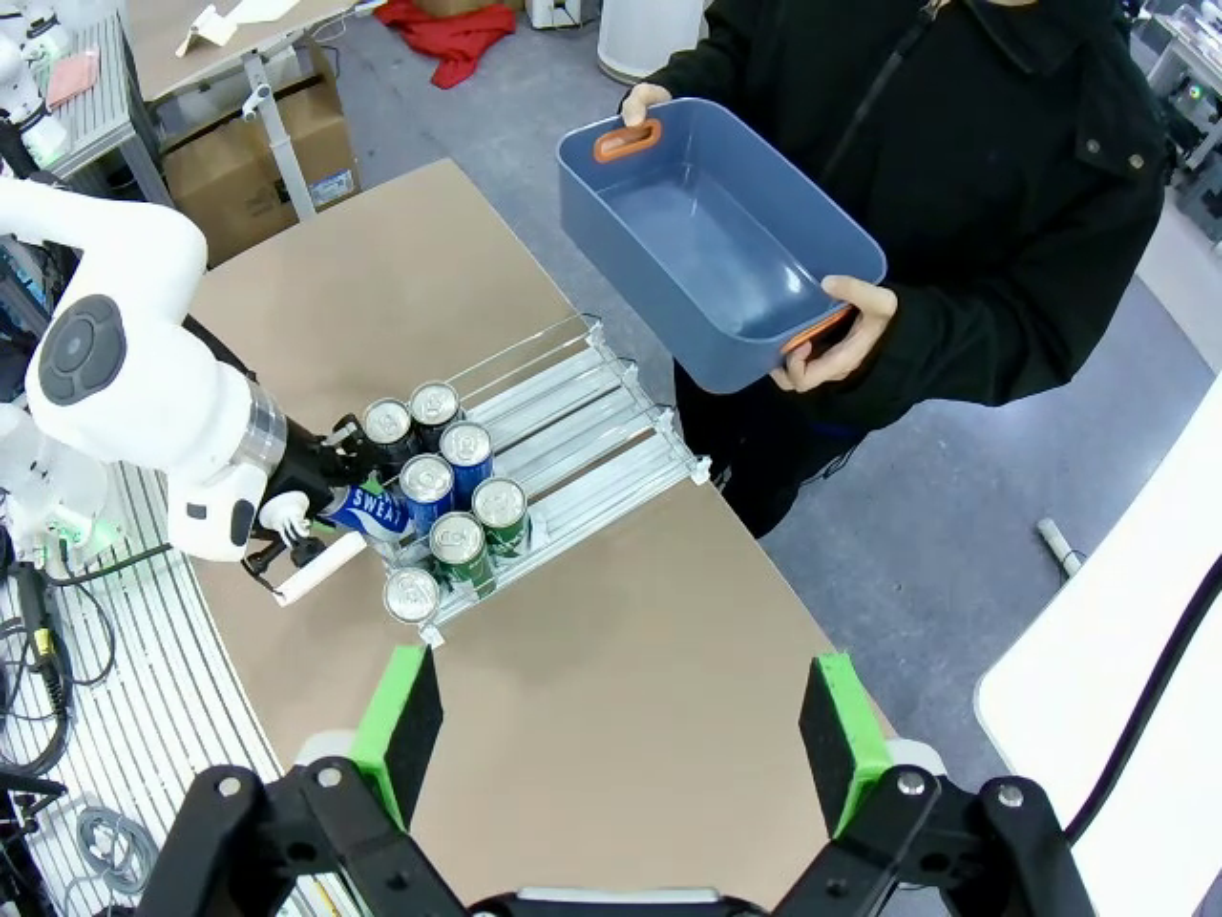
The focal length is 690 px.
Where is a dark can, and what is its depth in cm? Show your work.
Position in the image: (426, 478)
Endpoints: (406, 501), (452, 485)
Span in pixels = √((452 - 406)² + (501 - 485)²) = 49 px
Real span ≈ 4.6 cm
Depth = focal length × real span / span in pixels = 690 × 4.6 / 49 = 64.8 cm
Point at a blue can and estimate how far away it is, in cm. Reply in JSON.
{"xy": [384, 526], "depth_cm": 65.2}
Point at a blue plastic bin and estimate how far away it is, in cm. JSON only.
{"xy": [711, 234], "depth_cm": 65.0}
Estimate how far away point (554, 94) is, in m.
2.362
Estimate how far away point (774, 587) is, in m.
0.767
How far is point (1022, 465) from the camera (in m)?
1.911
